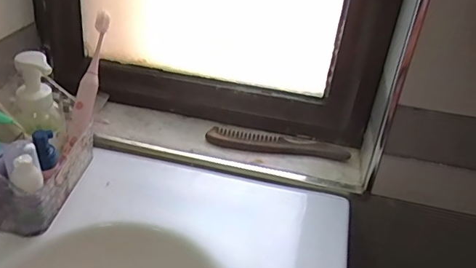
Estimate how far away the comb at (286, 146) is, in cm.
67.1
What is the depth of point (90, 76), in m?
0.606
